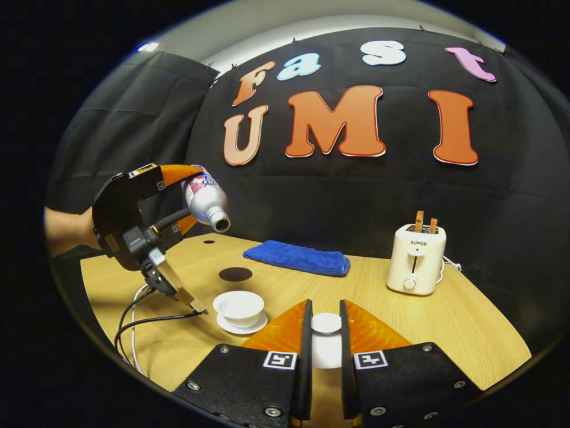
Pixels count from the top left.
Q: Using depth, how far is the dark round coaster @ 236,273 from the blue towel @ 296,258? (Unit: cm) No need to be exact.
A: 20 cm
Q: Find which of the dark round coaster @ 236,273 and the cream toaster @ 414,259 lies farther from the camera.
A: The dark round coaster
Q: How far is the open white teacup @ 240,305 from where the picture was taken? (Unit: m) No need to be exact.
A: 0.27 m
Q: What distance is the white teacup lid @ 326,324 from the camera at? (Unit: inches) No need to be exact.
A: 4 in
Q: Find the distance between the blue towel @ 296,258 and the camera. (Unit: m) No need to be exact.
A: 0.59 m
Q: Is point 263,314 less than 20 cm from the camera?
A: Nope
